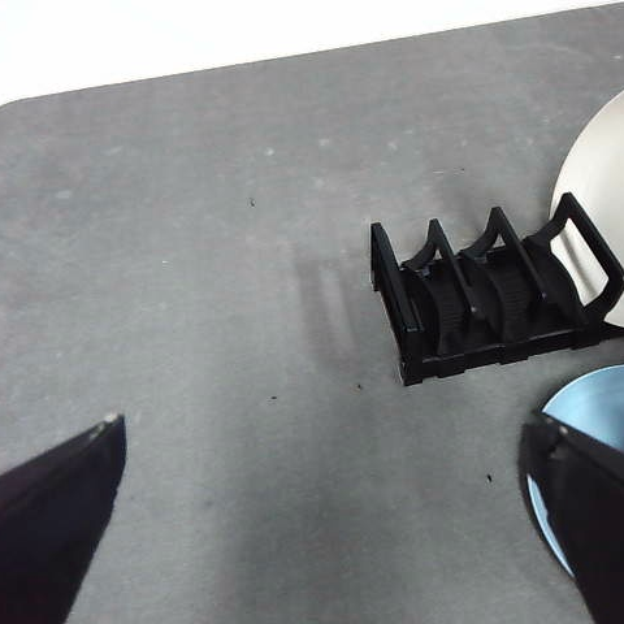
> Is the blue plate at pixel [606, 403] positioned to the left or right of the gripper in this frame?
right
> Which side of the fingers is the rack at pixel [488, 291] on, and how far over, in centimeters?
14.2 right
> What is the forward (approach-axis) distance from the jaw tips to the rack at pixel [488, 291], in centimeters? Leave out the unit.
38.4
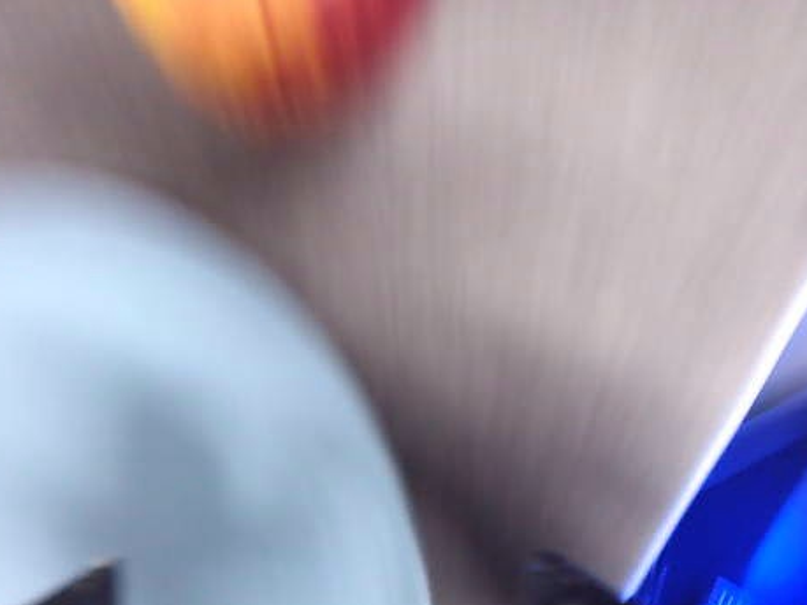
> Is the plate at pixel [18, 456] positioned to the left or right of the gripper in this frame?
left
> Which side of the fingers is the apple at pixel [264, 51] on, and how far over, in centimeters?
1.3 left
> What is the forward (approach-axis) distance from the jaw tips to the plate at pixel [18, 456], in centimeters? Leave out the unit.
7.8
